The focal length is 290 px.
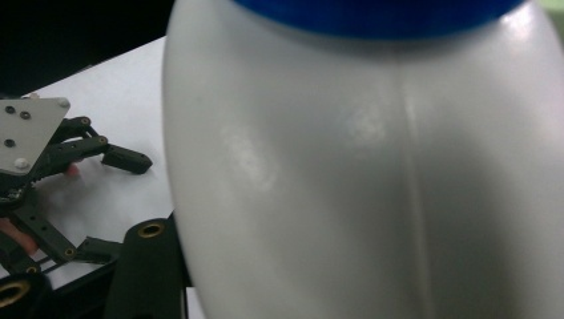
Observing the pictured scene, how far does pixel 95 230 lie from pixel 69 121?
0.328 feet

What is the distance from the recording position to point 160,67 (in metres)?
0.382

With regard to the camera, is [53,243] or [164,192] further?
[164,192]

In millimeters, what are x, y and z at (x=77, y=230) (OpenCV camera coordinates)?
(-186, 65, 262)

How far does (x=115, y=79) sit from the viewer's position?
14.59 inches

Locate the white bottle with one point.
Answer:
(365, 186)

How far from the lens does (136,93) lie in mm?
356

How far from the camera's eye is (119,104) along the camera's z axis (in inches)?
13.66

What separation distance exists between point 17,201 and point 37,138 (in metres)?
0.052

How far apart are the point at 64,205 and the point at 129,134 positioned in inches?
3.67

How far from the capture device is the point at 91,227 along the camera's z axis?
0.263 meters

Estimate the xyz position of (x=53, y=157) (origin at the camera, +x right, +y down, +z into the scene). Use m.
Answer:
(-0.181, -0.001, 0.228)

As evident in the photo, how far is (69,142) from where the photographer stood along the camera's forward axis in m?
0.243

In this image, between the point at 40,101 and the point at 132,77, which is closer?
the point at 40,101

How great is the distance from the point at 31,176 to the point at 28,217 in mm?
31

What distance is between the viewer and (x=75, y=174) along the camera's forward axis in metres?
0.293

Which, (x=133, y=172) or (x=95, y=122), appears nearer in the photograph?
(x=133, y=172)

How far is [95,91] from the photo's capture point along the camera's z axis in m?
0.359
